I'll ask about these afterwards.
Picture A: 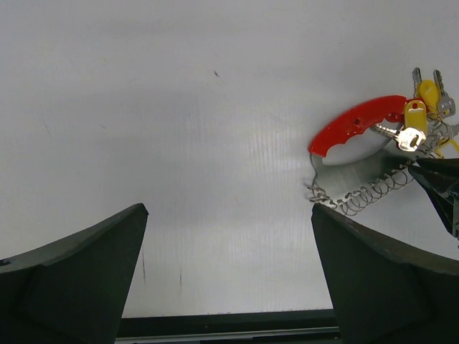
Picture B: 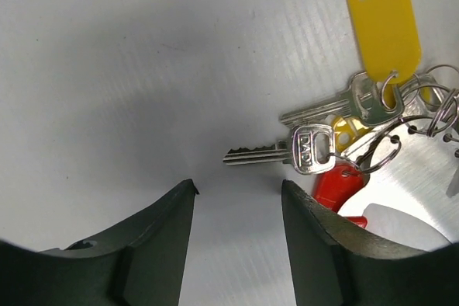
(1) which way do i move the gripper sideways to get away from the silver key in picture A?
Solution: left
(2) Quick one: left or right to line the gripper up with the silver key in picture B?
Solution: right
